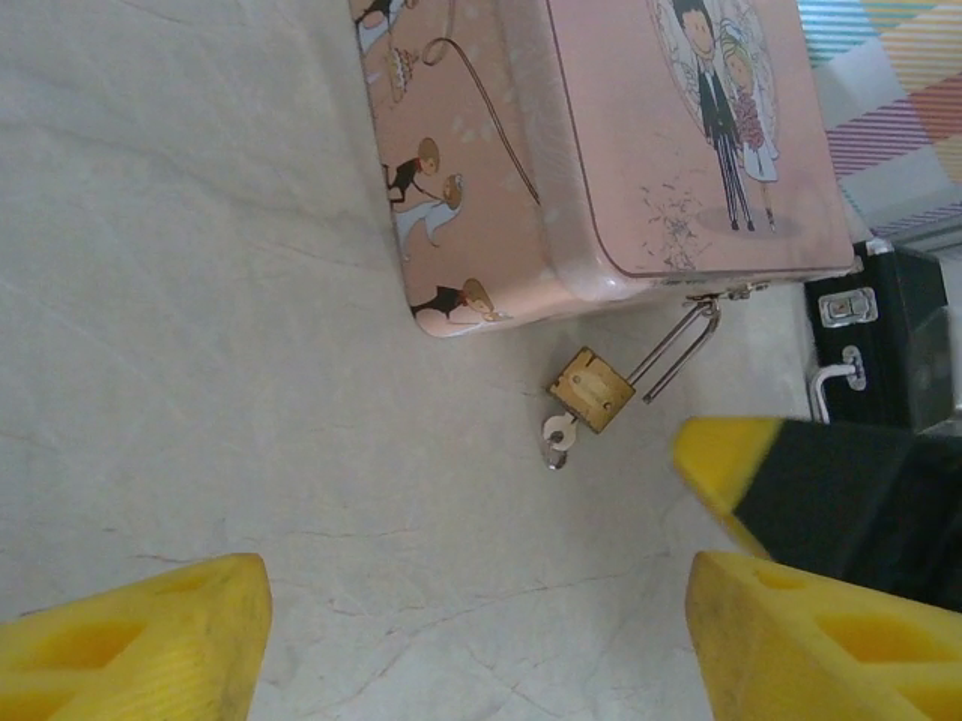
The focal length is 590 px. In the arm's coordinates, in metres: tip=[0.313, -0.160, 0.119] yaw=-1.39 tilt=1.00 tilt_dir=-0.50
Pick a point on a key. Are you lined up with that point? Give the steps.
Key: at (556, 439)
Going straight down, the gripper lands at: (224, 558)
Offset right in the picture ≈ 0.140 m
Offset up in the picture ≈ 0.044 m
Picture right, in the arm's axes = (cos(yaw), sin(yaw)) = (cos(-1.39), sin(-1.39)) = (0.180, -0.984)
Picture up, in the arm's axes = (-sin(yaw), cos(yaw)) = (0.984, 0.180)
Move = offset right × picture right + offset up × picture up = 0.140 × (0.180, -0.984) + 0.044 × (0.984, 0.180) = (0.068, -0.130) m
New position = tip + move = (0.313, -0.160) + (0.068, -0.130) = (0.381, -0.290) m
Length of the move = √(0.068² + (-0.130)²) = 0.147 m
Lined up (within 0.02 m)? 0.147 ≥ 0.02, so no
